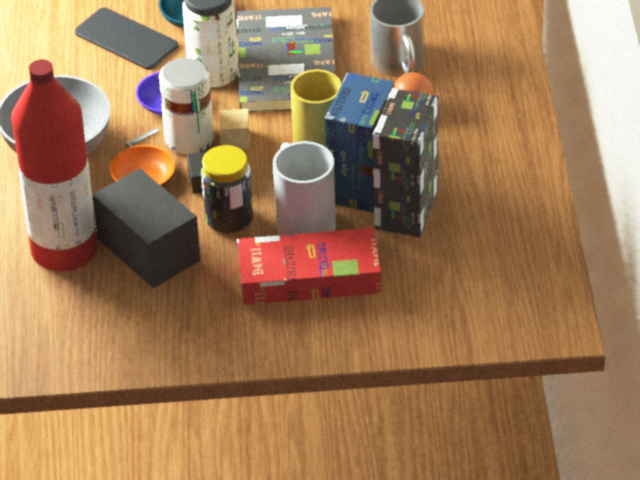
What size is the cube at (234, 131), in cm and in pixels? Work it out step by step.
Real size: about 4.9 cm
Endpoints: (233, 110), (235, 146)
Apparent size = sqrt((235 - 233)^2 + (146 - 110)^2) = 36 px
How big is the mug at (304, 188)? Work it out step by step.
Real size: about 11.7 cm
Endpoints: (302, 142), (307, 232)
Apparent size = sqrt((307 - 302)^2 + (232 - 142)^2) = 90 px
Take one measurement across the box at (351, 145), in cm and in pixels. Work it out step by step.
Real size: about 17.7 cm
Endpoints: (342, 205), (363, 75)
Apparent size = sqrt((363 - 342)^2 + (205 - 75)^2) = 132 px
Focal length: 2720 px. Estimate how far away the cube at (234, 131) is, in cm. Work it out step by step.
Distance = focal length * real size / apparent size = 2720 * 4.9 / 36 = 370.2 cm
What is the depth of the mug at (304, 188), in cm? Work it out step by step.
Distance = focal length * real size / apparent size = 2720 * 11.7 / 90 = 353.6 cm
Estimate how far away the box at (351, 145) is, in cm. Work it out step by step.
Distance = focal length * real size / apparent size = 2720 * 17.7 / 132 = 364.7 cm
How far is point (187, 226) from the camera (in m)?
3.472
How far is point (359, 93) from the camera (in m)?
3.528
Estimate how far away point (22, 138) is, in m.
3.376
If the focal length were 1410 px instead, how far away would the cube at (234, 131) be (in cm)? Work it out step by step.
Distance = focal length * real size / apparent size = 1410 * 4.9 / 36 = 191.9 cm
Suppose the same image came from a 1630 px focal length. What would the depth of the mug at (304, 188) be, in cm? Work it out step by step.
Distance = focal length * real size / apparent size = 1630 * 11.7 / 90 = 211.9 cm
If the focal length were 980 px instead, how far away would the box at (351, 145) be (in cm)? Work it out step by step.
Distance = focal length * real size / apparent size = 980 * 17.7 / 132 = 131.4 cm
